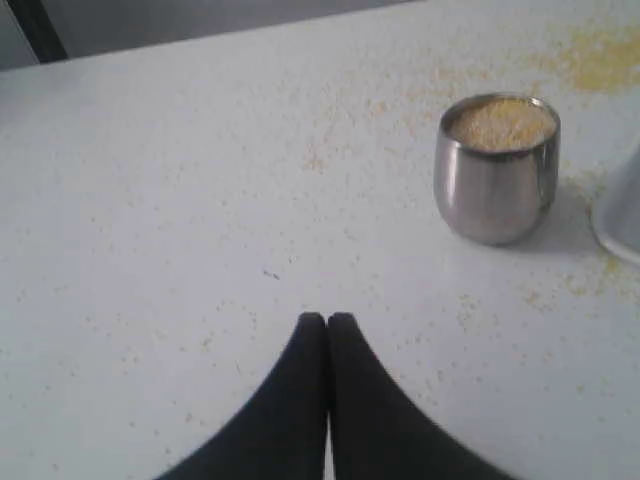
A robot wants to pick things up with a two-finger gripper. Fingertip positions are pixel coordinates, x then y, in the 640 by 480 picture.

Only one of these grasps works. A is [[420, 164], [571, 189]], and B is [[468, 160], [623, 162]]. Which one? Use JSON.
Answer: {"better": "A", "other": "finger_hits_object"}

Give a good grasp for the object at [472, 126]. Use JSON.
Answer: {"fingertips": [[420, 157], [576, 168]]}

